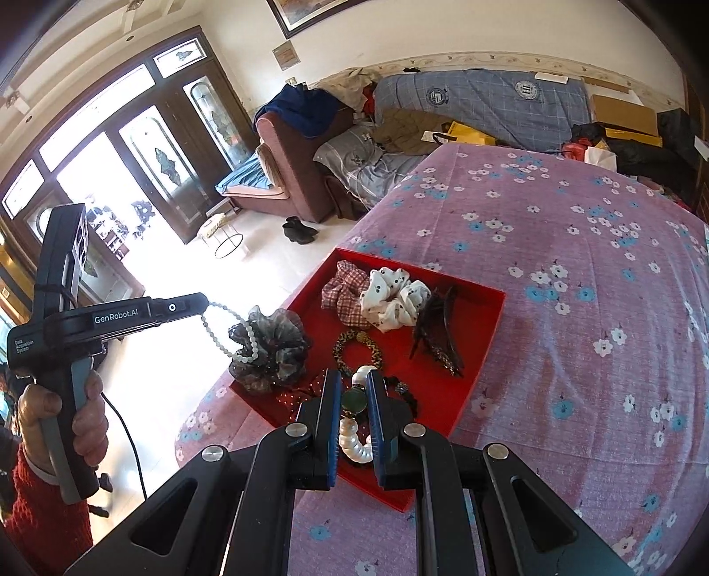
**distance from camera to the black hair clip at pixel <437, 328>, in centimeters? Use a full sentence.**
In this image, the depth of the black hair clip at pixel <437, 328> is roughly 26.4 centimeters.

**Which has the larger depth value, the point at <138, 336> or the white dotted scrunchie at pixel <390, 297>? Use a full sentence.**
Of the point at <138, 336> and the white dotted scrunchie at pixel <390, 297>, the more remote from the camera is the point at <138, 336>.

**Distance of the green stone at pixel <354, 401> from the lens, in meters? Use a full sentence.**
The green stone at pixel <354, 401> is at a depth of 0.120 meters.

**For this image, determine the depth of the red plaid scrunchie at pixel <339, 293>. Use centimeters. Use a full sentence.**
From where the picture was taken, the red plaid scrunchie at pixel <339, 293> is about 32.8 centimeters away.

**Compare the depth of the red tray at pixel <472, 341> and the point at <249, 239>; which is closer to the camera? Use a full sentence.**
Comparing the red tray at pixel <472, 341> and the point at <249, 239>, the smaller distance from the camera belongs to the red tray at pixel <472, 341>.

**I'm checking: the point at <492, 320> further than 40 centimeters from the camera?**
no

